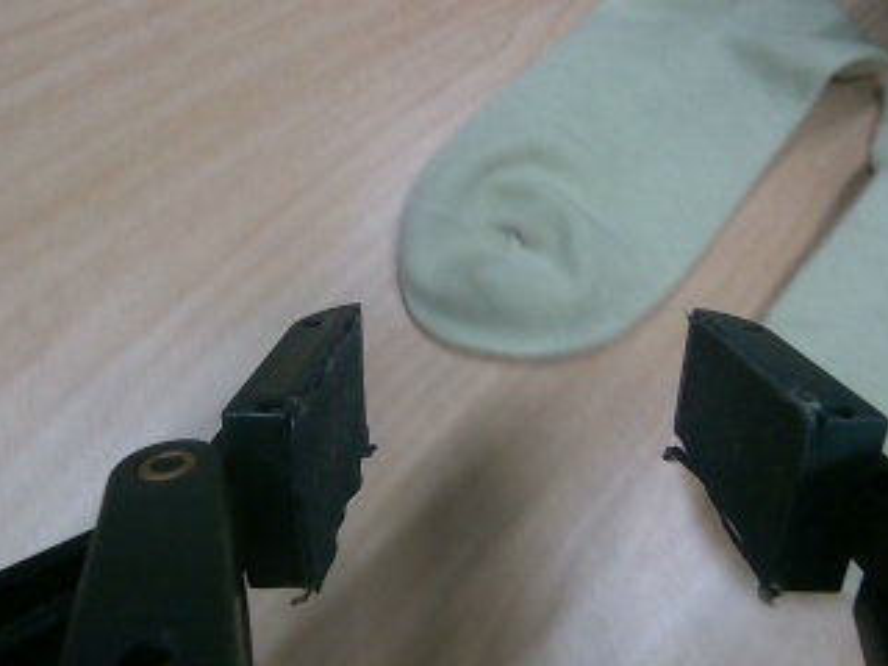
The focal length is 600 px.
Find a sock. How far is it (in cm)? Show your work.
Position in the image: (578, 192)
Endpoints: (533, 69), (705, 242)
Size in the image = sqrt((705 - 533)**2 + (242 - 69)**2) = 244 px
Real size ~ 7.6 cm
Distance = focal length * real size / size in the image = 600 * 7.6 / 244 = 18.7 cm
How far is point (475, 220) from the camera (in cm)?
16.7
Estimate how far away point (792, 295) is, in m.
0.169
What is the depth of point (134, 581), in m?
0.053
